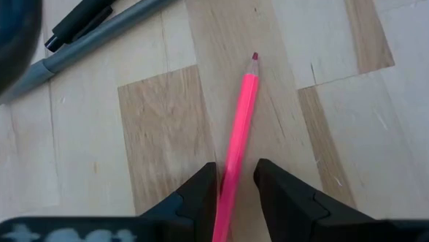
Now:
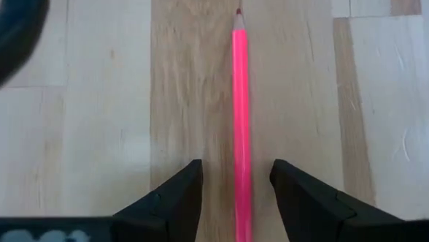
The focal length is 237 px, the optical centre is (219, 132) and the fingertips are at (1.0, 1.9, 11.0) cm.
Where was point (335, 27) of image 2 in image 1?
[301, 96]
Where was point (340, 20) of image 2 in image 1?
[305, 89]
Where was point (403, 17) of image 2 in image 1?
[373, 72]
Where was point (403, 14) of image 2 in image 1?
[374, 69]
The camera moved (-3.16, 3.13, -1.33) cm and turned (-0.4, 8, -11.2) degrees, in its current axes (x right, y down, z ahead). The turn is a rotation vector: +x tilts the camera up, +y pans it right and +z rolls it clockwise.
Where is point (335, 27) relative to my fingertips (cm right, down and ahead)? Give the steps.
Same point in image 1: (301, 96)
Lens distortion: small
With the camera's turn undone = (301, 96) rotated by (0.4, -8, 11.2) degrees = (271, 109)
Disparity in y = 109 - 27 = 82 px
Pixels from centre = 109 - 132 = -23 px
Depth = (focal length · move down - pixels from centre · move ahead) / disparity = (237 · 3.13 - (-23) · (-1.33)) / 82 = (741.81 - 30.59) / 82 = 711.22 / 82 = 8.7 cm
Right of the camera = (x - centre x) · depth / focal length = (335 - 219) · 8.7 / 237 = 4.3 cm
Down from the camera = (y - centre y) · depth / focal length = (27 - 132) · 8.7 / 237 = -3.9 cm
Offset = (right, down, depth) - fingertips = (4.3, -3.9, 8.7) - (1.0, 1.9, 11.0) = (3.3, -5.8, -2.3) cm
Is that point where the fingertips would close? no
